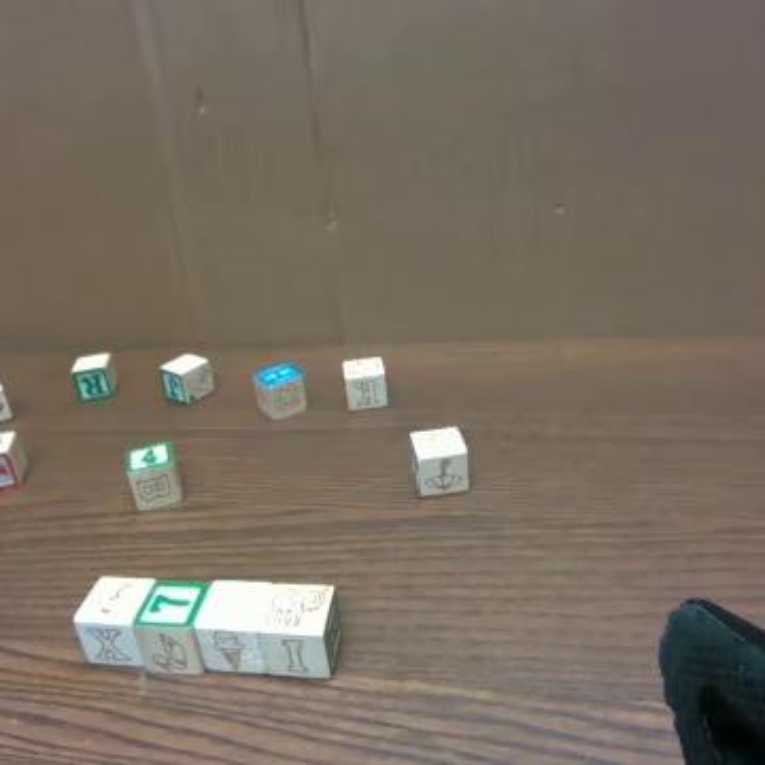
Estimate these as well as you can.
**How far left/right must the TCP travel to sit in line with the green-framed letter cube seen at x=166, y=640 in cm?**
Left by 7.6 cm.

**How much more must the gripper move forward for its fingers to be level with the green-framed letter cube seen at x=166, y=640 in cm?**
~16.0 cm.

